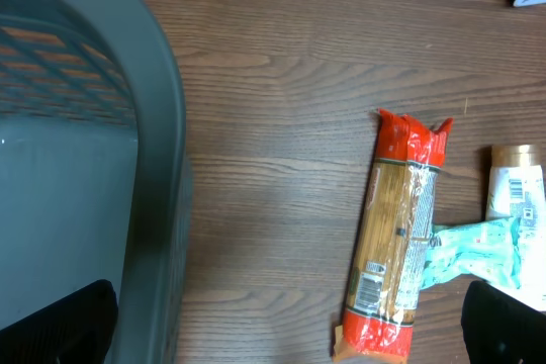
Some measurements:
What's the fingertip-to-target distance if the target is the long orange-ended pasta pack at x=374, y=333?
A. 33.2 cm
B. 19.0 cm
A
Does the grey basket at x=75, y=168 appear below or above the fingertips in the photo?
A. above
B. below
A
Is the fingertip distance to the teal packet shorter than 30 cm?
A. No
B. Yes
A
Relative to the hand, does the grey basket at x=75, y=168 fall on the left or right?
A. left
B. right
A
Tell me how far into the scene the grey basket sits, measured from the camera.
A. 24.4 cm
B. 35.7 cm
B
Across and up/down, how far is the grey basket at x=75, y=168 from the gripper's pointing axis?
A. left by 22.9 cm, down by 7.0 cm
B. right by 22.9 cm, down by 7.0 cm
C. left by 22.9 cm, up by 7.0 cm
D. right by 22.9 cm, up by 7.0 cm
A
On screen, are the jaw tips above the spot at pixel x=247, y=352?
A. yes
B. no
A
